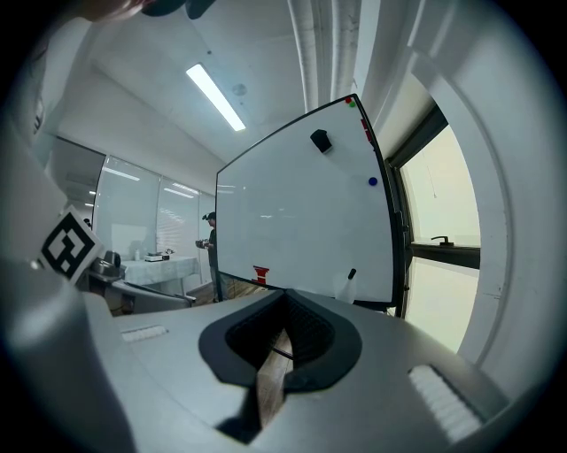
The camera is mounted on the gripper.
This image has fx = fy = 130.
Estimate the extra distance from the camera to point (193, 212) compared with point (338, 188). 94 inches
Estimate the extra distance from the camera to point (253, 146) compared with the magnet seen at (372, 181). 16 inches
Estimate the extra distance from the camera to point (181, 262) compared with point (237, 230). 39 inches
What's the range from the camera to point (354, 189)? 18 inches
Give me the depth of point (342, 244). 19 inches
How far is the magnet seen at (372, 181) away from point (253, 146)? 30 inches
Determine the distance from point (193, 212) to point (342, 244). 136 inches
